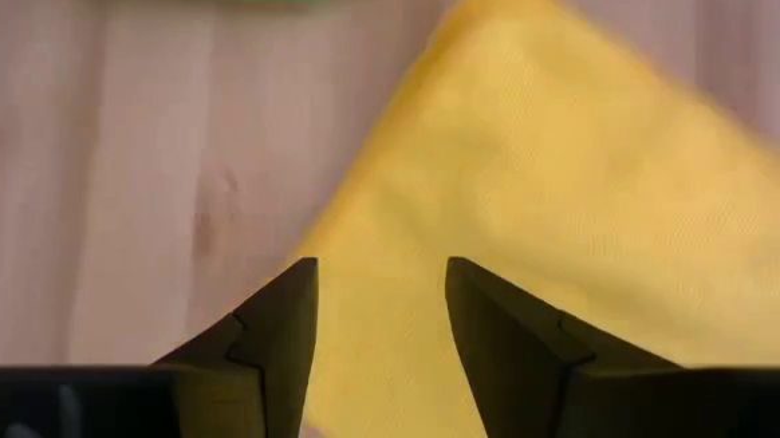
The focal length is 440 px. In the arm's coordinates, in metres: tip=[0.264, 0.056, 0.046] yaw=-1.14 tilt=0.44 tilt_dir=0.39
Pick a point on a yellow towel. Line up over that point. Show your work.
Yellow towel: pixel (552, 168)
Where the gripper would land: (372, 259)
Offset right in the picture ≈ 0.074 m
Offset up in the picture ≈ 0.037 m
Picture right, in the arm's axes = (cos(yaw), sin(yaw)) = (cos(-1.14), sin(-1.14)) = (0.418, -0.909)
Picture up, in the arm's axes = (-sin(yaw), cos(yaw)) = (0.909, 0.418)
Move = offset right × picture right + offset up × picture up = 0.074 × (0.418, -0.909) + 0.037 × (0.909, 0.418) = (0.065, -0.052) m
Goal = tip + move = (0.264, 0.056) + (0.065, -0.052) = (0.329, 0.004) m
Distance to move = √(0.065² + (-0.052)²) = 0.083 m
Lined up before moving (within 0.02 m)? 0.083 ≥ 0.02, so no
